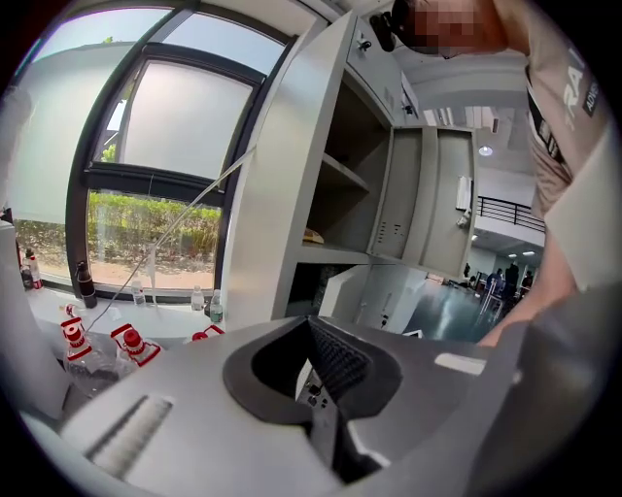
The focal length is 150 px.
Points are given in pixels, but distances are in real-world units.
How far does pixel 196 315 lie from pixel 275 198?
0.798 m

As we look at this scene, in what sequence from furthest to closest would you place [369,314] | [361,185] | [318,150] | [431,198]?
[369,314] > [361,185] > [431,198] > [318,150]

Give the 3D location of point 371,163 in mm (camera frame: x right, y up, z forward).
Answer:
(210, 281, 435)

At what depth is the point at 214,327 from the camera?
539 millimetres

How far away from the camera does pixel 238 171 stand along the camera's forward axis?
0.701 m

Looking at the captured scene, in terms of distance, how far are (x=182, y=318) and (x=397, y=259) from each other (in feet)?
3.281

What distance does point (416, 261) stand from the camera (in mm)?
322

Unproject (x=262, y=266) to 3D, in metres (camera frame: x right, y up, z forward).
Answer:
(-0.097, -0.041, 0.295)

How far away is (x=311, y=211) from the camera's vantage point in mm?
648

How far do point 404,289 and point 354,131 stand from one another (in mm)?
931

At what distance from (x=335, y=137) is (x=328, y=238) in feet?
1.391

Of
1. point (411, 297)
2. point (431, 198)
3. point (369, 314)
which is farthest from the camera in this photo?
point (411, 297)

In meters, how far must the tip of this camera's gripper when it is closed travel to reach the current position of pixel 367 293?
0.427

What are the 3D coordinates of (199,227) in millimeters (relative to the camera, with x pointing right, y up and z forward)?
(-643, 112, 740)

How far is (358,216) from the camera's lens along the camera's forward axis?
468 mm

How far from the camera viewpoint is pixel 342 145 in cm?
53.5

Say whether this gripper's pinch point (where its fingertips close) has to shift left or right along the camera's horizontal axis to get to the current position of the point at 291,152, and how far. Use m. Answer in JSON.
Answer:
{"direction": "left", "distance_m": 0.044}

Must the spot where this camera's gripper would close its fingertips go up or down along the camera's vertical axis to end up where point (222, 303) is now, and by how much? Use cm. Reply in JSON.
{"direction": "down", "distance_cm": 23.7}

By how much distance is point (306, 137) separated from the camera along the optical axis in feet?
0.730

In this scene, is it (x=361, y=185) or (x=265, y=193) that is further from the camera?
(x=361, y=185)

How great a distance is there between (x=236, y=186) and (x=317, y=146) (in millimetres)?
663

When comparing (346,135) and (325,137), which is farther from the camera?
(346,135)

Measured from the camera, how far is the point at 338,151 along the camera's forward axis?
549mm

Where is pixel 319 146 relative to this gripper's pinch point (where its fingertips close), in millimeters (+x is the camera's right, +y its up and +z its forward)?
(9, 225, 111)

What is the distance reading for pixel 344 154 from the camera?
0.526 metres

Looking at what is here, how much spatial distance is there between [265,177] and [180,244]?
761mm

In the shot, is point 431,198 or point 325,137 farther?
point 431,198
